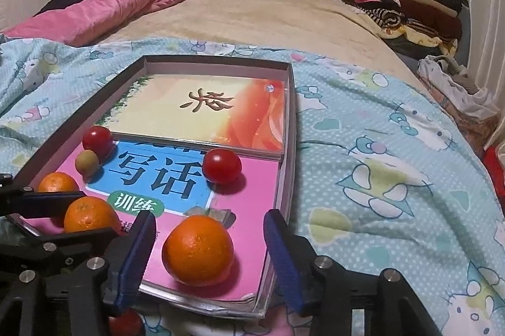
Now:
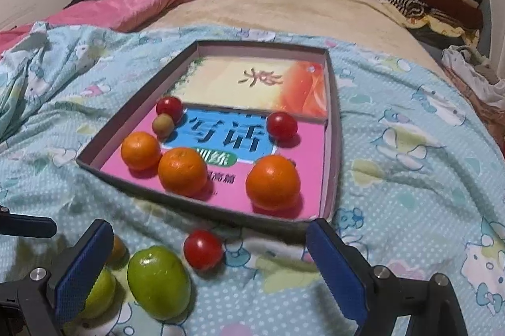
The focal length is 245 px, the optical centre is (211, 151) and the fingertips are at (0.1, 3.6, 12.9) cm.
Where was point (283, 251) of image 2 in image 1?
out of view
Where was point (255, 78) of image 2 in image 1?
[200, 101]
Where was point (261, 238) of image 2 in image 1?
[181, 318]
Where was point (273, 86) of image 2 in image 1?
[220, 111]
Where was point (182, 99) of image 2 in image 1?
[113, 129]
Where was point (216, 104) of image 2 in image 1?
[151, 135]
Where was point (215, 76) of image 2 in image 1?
[157, 99]
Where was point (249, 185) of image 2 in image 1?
[165, 255]
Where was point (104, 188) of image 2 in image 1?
[18, 238]
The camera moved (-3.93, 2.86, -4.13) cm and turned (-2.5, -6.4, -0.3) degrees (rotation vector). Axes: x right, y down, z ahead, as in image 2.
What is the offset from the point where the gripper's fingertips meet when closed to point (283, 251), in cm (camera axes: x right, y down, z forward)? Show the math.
Same point in image 1: out of view, so can't triangulate
Depth by eye ≈ 15.2 cm
Right of the camera ≈ 4.9 cm
Down from the camera ≈ 6.8 cm
From the fingertips = (right, down, depth) - fingertips = (4.9, 6.8, 15.2) - (0.1, 3.6, 12.9) = (4.8, 3.2, 2.3) cm
Would closing now pinch that exact spot? no
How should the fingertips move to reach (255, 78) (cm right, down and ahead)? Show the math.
Same point in image 1: (200, 101)
Lens distortion: too large to triangulate
Depth by eye ≈ 31.3 cm
Right of the camera ≈ 5.8 cm
Down from the camera ≈ -9.8 cm
From the fingertips = (right, down, depth) - fingertips = (5.8, -9.8, 31.3) - (0.1, 3.6, 12.9) = (5.7, -13.4, 18.4) cm
Would closing now pinch that exact spot? no
